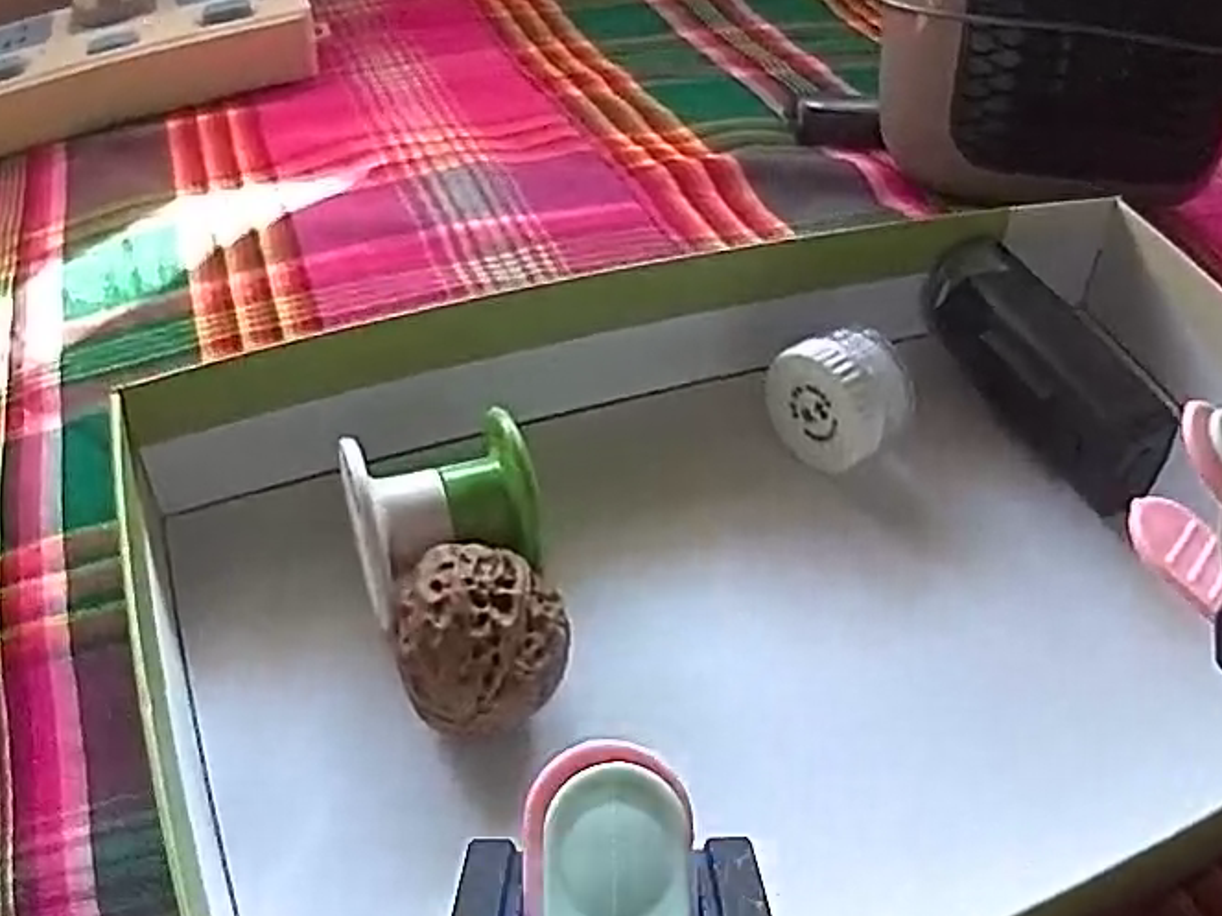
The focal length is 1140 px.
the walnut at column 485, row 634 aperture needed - 3cm
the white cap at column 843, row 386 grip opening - 3cm
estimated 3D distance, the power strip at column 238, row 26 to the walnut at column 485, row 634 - 28cm
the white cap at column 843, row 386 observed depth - 22cm
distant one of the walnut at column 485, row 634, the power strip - The power strip
